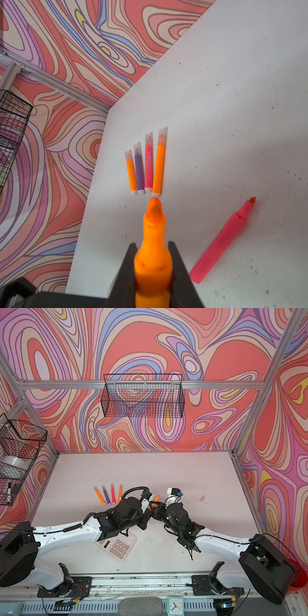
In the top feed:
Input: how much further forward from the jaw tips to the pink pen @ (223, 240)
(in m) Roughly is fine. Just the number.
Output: 0.07
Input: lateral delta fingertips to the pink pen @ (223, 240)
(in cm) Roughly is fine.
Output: right 8
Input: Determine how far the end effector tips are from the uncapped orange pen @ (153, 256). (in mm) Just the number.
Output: 31
